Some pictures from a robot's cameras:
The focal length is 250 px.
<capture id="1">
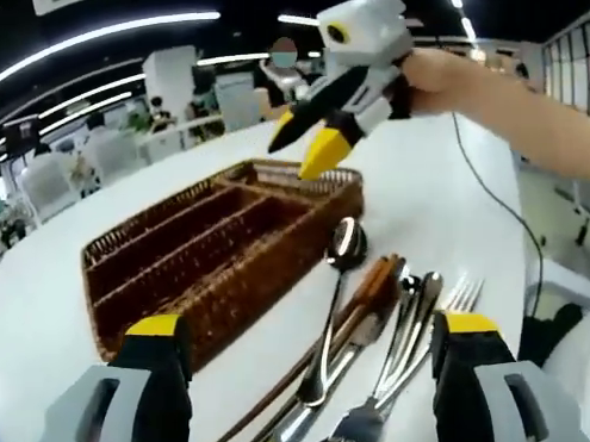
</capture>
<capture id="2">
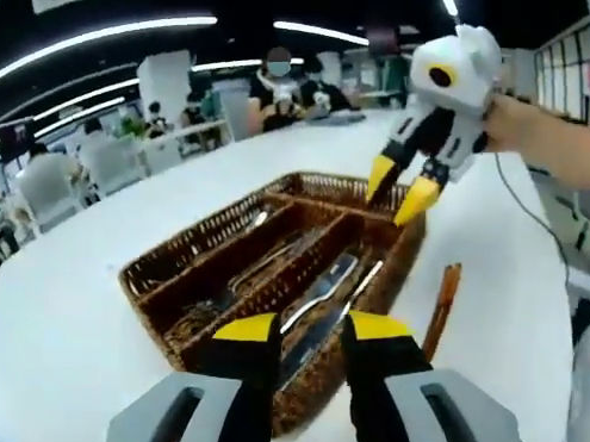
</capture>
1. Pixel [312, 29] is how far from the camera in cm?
About 324.3 cm from the camera.
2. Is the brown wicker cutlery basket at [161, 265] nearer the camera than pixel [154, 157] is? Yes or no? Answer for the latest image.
Yes.
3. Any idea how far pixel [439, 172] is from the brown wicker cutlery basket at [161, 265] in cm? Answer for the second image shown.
Close to 33.1 cm.
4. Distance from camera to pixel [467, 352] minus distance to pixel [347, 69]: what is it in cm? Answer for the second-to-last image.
Just about -15.7 cm.
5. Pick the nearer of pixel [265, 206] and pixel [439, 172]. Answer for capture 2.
Pixel [439, 172] sits closer.
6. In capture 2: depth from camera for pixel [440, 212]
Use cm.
35.0 cm or so.
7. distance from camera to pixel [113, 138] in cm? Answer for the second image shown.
Its depth is about 153.0 cm.
